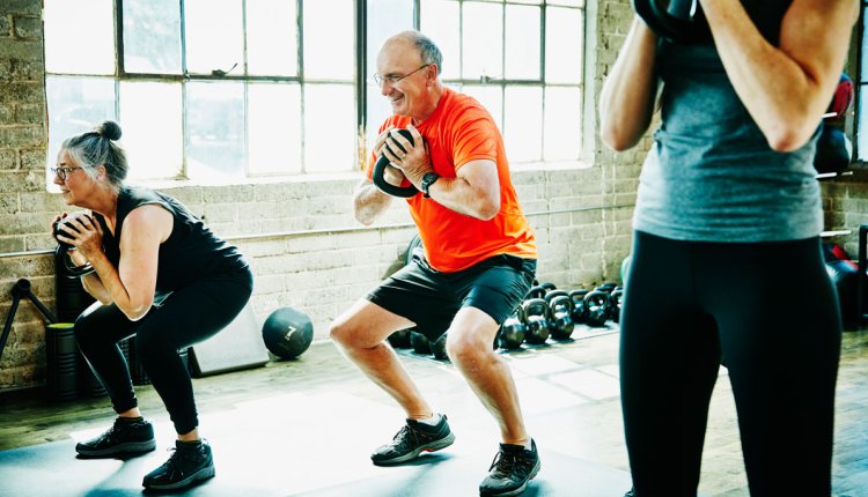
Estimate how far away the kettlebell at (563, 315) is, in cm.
571.1
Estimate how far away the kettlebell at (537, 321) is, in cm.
559.8
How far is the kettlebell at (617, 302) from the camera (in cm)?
621.9
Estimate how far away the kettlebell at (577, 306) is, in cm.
609.8
